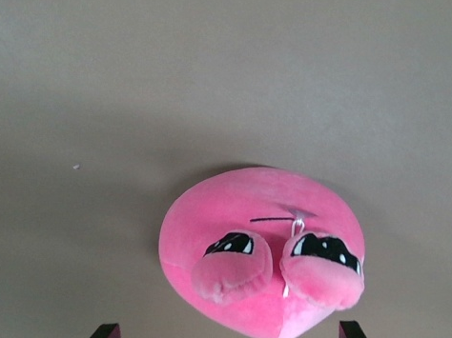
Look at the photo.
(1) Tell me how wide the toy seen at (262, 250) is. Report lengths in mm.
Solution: 164 millimetres
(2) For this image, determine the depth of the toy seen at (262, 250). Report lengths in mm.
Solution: 237 millimetres
